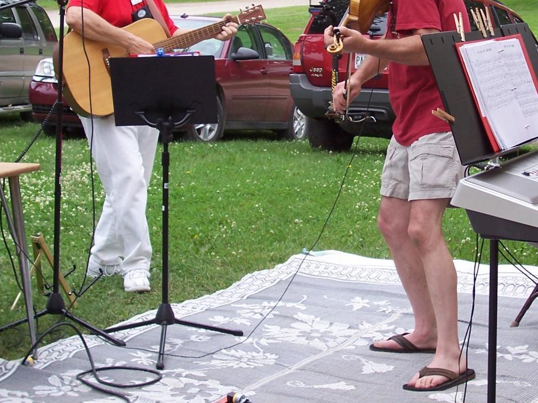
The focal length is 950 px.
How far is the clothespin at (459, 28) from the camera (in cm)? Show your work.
Endpoints: (457, 13), (462, 40)
Physical size: about 12.7 cm
Apparent size = sqrt((462 - 457)^2 + (40 - 13)^2) = 27 px
Depth = focal length * physical size / apparent size = 950 * 12.7 / 27 = 446.9 cm
